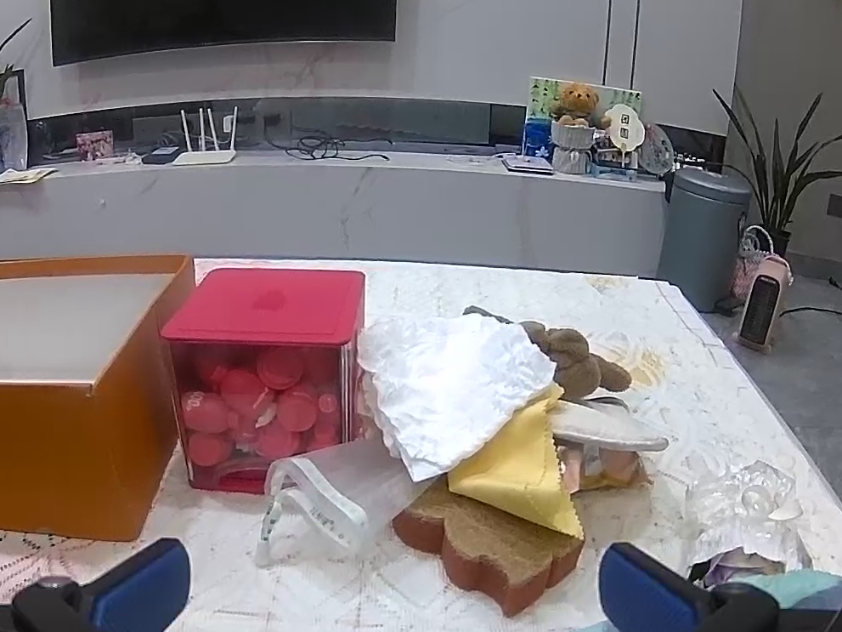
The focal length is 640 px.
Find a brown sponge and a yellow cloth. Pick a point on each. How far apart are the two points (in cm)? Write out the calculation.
Brown sponge: pixel (492, 543), depth ≈ 36.3 cm
Yellow cloth: pixel (517, 472), depth ≈ 37.8 cm
Gap across the image ≈ 4.4 cm
Depth gap = 37.8 − 36.3 = 1.5 cm
Total distance = √(gap across the image² + depth gap²) = √(4.4² + 1.5²) = 4.6 cm
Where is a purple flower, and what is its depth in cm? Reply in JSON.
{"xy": [747, 510], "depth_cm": 35.1}
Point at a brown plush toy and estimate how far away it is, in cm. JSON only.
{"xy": [578, 350], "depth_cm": 44.4}
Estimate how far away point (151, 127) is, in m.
2.049
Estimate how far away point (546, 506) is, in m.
0.356
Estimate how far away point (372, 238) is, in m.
2.006
